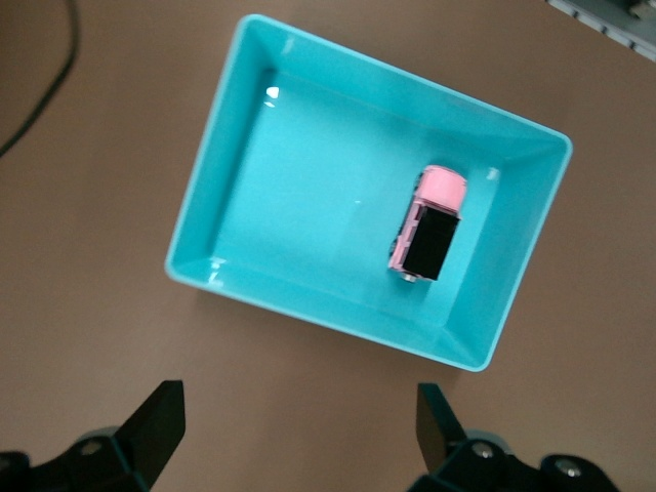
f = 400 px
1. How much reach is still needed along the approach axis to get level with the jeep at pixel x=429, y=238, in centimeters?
~26.4 centimeters
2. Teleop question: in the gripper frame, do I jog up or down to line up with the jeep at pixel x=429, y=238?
up
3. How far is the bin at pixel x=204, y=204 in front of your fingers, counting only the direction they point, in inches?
~9.6 inches
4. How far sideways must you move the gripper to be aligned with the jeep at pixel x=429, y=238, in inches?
right 4.7 inches
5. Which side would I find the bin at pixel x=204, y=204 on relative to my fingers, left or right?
left
